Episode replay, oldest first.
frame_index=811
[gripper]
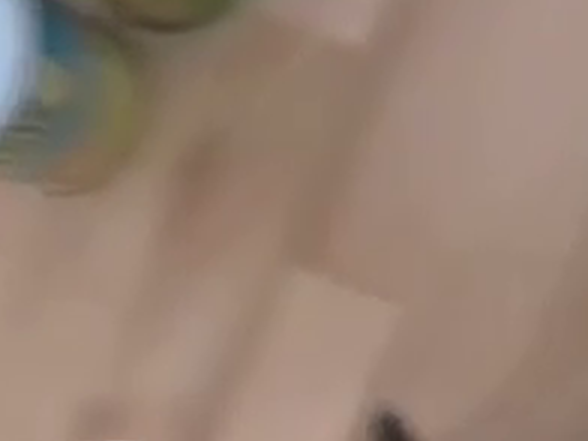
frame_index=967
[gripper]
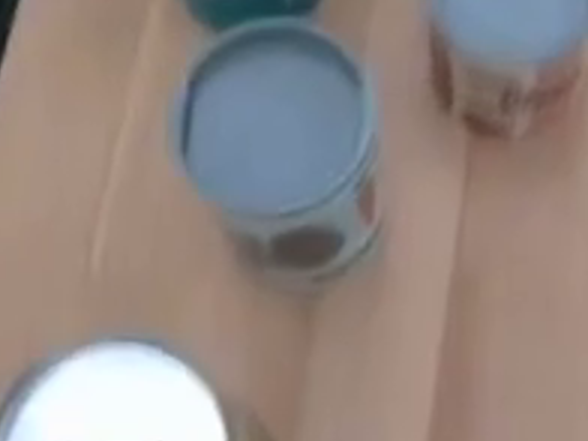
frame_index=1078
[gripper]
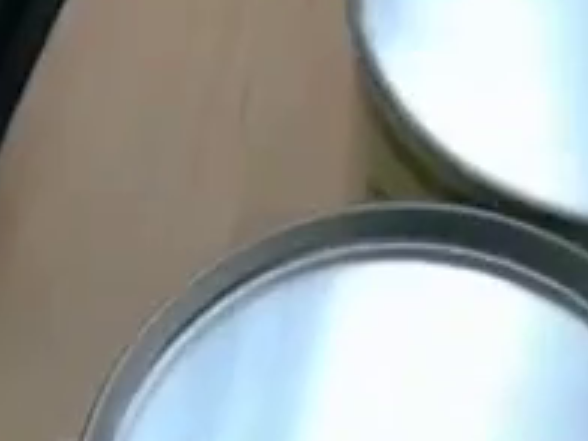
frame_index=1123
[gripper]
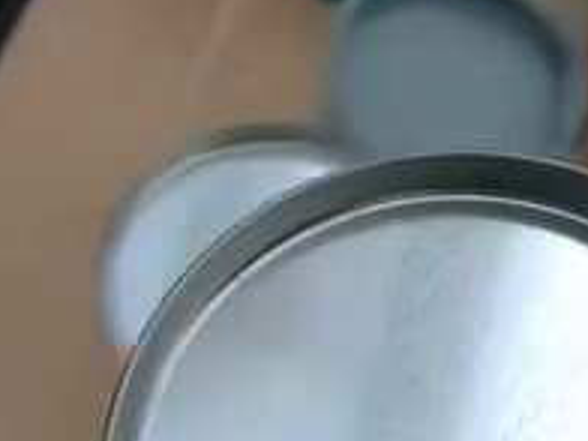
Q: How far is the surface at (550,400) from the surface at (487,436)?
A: 0.007 m
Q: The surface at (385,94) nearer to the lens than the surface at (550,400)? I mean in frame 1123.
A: Nope
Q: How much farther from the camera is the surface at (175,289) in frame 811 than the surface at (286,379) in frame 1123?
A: 0.273 m
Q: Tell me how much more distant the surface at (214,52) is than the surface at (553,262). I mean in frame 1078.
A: 0.137 m
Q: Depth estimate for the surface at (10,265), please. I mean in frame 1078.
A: 0.210 m
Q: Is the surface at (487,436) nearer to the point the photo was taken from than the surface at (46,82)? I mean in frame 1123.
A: Yep
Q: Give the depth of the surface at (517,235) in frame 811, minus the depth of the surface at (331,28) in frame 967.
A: -0.066 m
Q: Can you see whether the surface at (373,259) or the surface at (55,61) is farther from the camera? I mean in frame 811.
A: The surface at (373,259)
